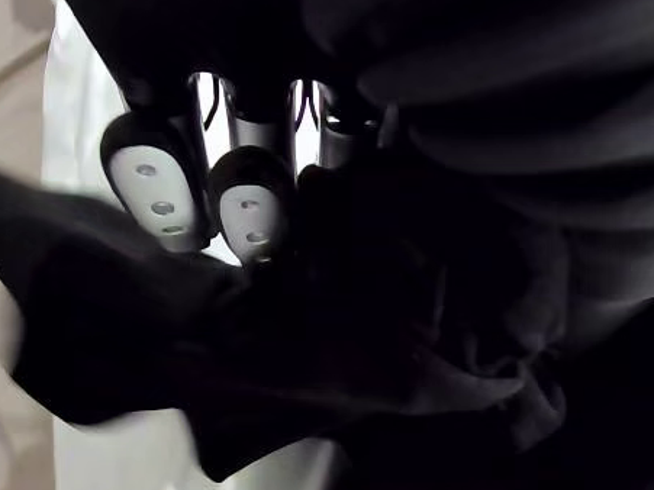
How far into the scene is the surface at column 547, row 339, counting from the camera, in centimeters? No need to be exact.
approximately 8 centimeters
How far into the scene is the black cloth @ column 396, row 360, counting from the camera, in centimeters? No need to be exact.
approximately 9 centimeters
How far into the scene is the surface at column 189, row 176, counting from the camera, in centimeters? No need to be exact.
approximately 10 centimeters
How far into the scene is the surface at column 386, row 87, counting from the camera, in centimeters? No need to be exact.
approximately 6 centimeters
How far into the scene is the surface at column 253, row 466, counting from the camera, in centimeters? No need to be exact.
approximately 19 centimeters
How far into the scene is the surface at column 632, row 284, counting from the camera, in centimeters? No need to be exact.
approximately 7 centimeters
